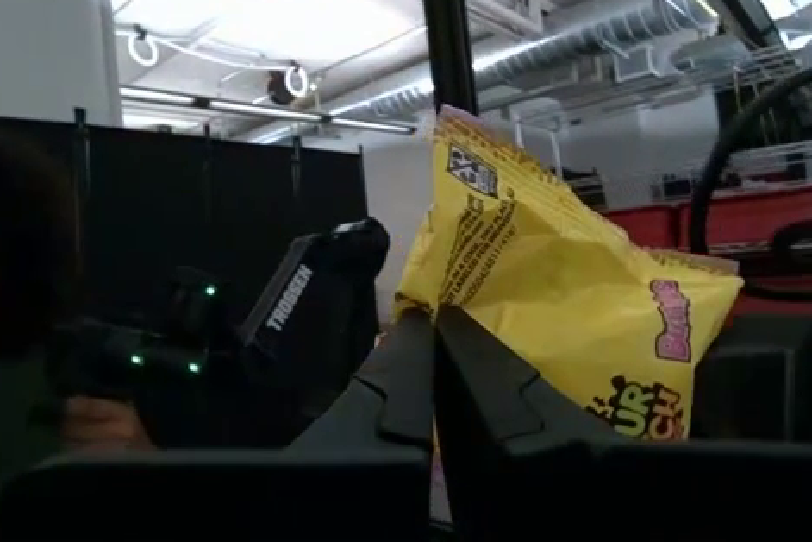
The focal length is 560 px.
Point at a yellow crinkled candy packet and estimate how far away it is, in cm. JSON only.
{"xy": [550, 294], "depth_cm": 11.7}
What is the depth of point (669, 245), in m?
2.244
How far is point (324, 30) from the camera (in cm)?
432.8
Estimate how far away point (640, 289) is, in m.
0.120
